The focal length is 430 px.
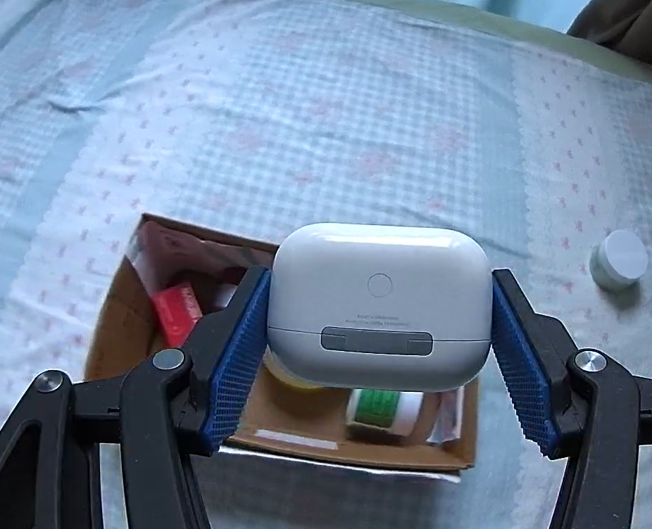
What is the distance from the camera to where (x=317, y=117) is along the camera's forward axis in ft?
1.79

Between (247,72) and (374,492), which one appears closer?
(374,492)

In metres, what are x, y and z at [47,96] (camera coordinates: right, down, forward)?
(-0.462, -0.236, 0.557)

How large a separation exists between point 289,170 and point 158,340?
25.0cm

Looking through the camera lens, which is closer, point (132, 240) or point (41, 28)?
point (132, 240)

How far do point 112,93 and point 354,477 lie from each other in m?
0.59

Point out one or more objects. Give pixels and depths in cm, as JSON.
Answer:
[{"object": "white case", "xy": [377, 299], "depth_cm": 9.7}]

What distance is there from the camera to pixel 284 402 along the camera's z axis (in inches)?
15.72

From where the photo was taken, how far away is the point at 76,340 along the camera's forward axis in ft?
1.35

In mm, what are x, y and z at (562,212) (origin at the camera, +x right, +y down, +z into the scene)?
(300, -57, 489)

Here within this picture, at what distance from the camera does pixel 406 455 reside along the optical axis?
12.37 inches

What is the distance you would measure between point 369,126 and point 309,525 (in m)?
0.47

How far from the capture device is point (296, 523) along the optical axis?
0.35 meters

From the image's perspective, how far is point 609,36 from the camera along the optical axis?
2.110 ft

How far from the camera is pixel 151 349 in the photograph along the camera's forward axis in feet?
1.34

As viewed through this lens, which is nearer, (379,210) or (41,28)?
(379,210)

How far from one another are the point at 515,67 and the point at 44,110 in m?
0.77

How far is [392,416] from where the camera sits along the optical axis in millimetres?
337
